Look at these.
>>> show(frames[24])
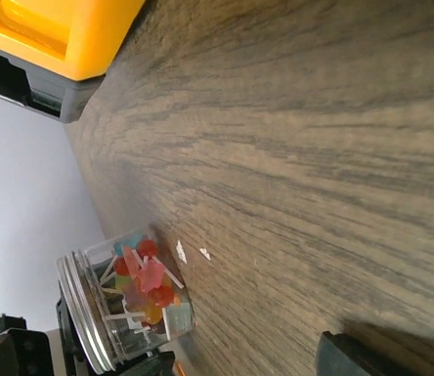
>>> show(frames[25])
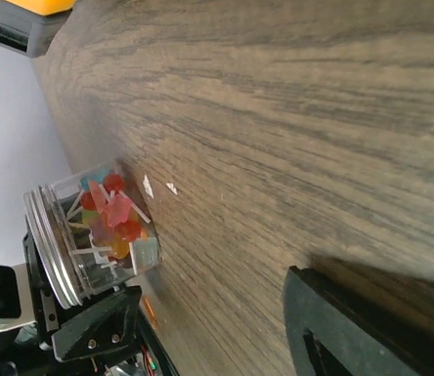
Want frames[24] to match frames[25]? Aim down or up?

Down.

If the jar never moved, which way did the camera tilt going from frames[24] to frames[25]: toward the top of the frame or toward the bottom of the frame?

Toward the bottom of the frame.

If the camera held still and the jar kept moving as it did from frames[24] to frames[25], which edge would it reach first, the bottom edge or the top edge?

The top edge.

